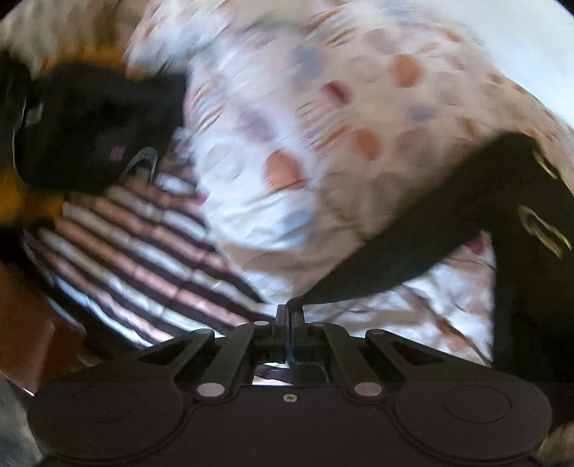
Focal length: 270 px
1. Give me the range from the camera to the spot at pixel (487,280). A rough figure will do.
Around 13 inches
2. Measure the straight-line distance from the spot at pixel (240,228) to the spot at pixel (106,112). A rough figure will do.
Around 12 inches
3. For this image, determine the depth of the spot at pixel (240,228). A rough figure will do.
Around 14 inches
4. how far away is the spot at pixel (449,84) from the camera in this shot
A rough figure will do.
Around 14 inches
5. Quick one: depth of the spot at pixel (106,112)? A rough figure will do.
Around 12 inches
